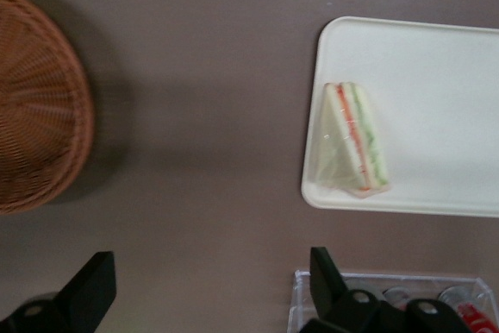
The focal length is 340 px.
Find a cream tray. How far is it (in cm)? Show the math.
Pixel: (465, 109)
Endpoints: (417, 212), (426, 24)
Apparent span = sqrt((426 - 417)^2 + (212 - 24)^2) = 188 px
True span: about 26.8 cm
Depth = focal length * true span / apparent span = 340 * 26.8 / 188 = 48.5 cm
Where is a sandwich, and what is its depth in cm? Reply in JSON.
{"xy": [353, 138], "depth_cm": 40.8}
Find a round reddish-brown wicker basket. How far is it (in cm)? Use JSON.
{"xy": [26, 99], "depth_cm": 43.3}
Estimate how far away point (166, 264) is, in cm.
52.3
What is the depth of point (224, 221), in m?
0.503
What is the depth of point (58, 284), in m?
0.531
